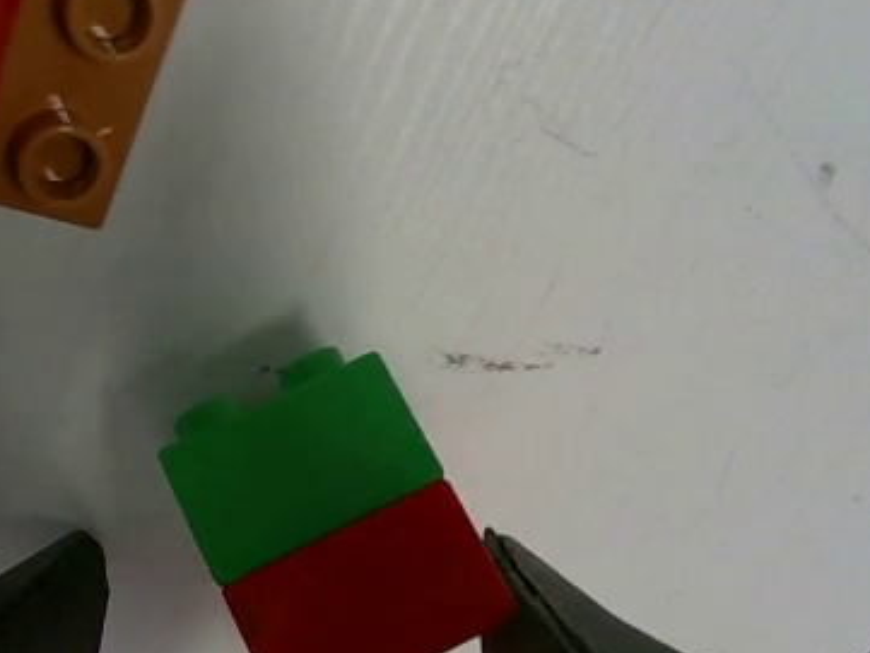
From the wrist camera, does the red lego at [394, 589] show up left or right of the gripper? Answer in a sentence.
With respect to the fingers, the red lego at [394, 589] is located on the right.

What is the Euclidean distance from the gripper fingertips to the green brick? A rough figure will do. Answer in a sentence.
The straight-line distance between the gripper tips and the green brick is 0.03 metres.

camera to the red lego at [394, 589] distance pls
A rough figure will do. Answer in a sentence.
From the lens, the red lego at [394, 589] is about 0.12 metres away.

